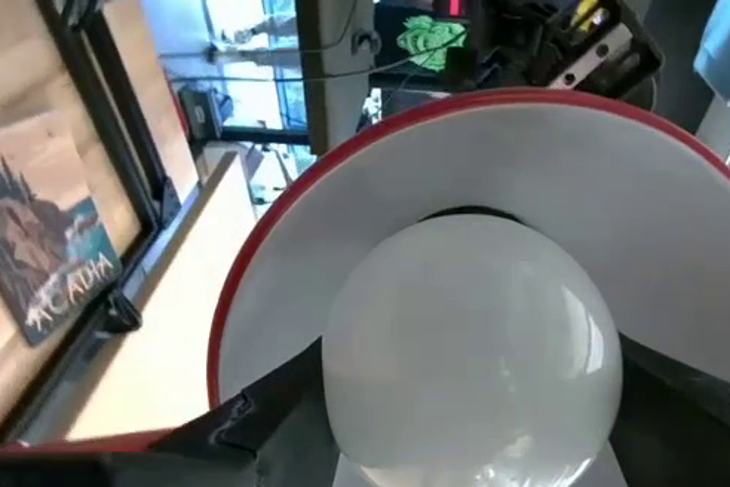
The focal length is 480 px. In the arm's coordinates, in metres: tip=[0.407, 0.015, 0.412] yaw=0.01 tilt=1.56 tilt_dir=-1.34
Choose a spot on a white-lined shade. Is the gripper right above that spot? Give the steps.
White-lined shade: pixel (715, 245)
Going straight down, the gripper lands at: (475, 350)
Error right in the picture ≈ 0.027 m
Error up in the picture ≈ -0.005 m (as if seen from straight overhead; perspective puts the point's pixel above the landing spot)
Picture right, in the arm's axes = (cos(yaw), sin(yaw)) = (cos(0.01), sin(0.01)) = (1.000, 0.010)
Picture up, in the arm's axes = (-sin(yaw), cos(yaw)) = (-0.010, 1.000)
Move = error right * picture right + error up * picture up = 0.027 * (1.000, 0.010) + (-0.005) * (-0.010, 1.000) = (0.027, -0.005) m
Goal = tip + move = (0.407, 0.015) + (0.027, -0.005) = (0.434, 0.010) m
Distance to move = sqrt(0.027^2 + (-0.005)^2) = 0.027 m
Lined up (within 0.02 m)? 0.027 >= 0.02, so no
